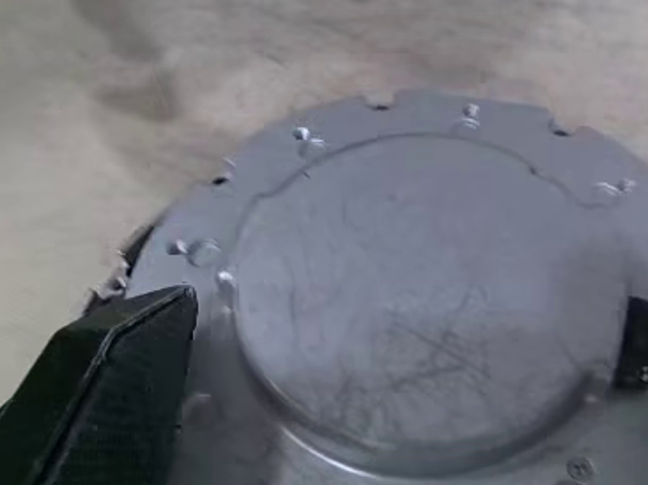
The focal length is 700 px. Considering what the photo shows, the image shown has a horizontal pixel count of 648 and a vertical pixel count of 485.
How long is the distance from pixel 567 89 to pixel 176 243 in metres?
0.128

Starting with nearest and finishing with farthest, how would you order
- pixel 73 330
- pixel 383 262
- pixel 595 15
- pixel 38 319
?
1. pixel 73 330
2. pixel 383 262
3. pixel 38 319
4. pixel 595 15

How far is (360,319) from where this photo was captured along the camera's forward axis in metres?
0.094

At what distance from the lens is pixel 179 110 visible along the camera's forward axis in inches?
7.94

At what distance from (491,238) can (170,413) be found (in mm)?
50

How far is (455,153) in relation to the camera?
110 millimetres

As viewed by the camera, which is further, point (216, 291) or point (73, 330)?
point (216, 291)

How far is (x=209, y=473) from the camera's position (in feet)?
0.291

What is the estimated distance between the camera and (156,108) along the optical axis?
0.203m

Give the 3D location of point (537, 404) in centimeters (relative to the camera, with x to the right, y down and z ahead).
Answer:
(2.6, 2.0, 8.4)

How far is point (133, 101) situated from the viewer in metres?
0.205

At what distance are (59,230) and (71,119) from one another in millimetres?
40

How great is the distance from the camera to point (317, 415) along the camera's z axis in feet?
0.284

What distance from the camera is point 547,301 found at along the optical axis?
0.092 m

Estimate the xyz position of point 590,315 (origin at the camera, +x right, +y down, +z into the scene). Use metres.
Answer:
(0.035, 0.010, 0.091)

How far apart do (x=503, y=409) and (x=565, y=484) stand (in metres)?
0.011

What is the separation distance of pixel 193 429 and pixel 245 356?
1.2 centimetres

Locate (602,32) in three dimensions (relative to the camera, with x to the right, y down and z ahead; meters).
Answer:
(0.083, -0.062, 0.203)

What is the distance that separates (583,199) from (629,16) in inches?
5.04

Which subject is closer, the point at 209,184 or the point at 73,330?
the point at 73,330

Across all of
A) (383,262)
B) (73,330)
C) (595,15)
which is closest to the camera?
(73,330)

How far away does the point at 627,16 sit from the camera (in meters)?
0.207

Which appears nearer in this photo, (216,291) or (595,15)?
(216,291)
